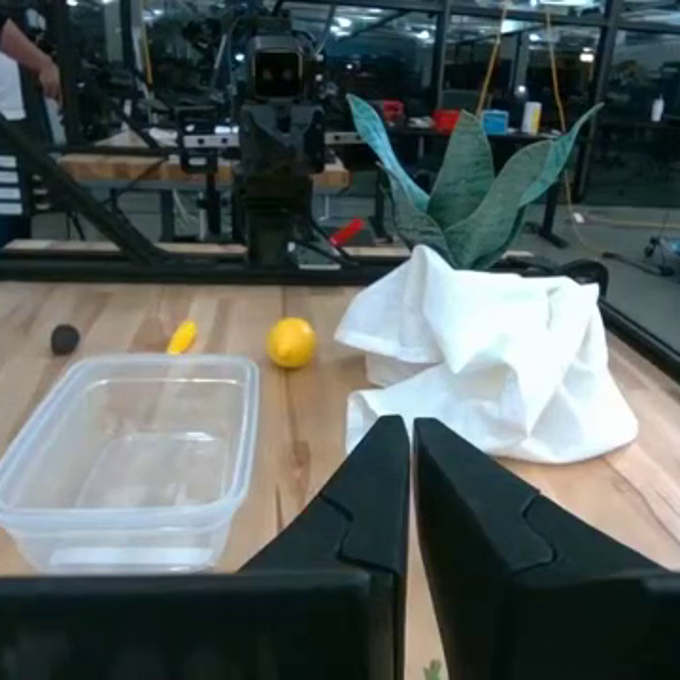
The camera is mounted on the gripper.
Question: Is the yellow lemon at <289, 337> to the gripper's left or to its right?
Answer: left

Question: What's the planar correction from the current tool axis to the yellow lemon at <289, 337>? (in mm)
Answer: left: 75 mm, then down: 123 mm

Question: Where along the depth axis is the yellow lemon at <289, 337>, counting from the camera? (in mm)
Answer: 513 mm

